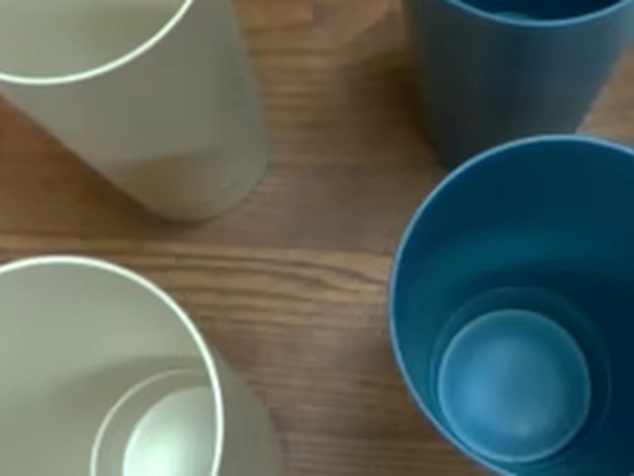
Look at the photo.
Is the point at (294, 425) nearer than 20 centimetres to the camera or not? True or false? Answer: False.
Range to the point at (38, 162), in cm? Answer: Measured from the camera, the point at (38, 162) is 44.2 centimetres away.
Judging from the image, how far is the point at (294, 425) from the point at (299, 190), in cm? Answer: The distance from the point at (294, 425) to the point at (299, 190) is 10.3 centimetres.
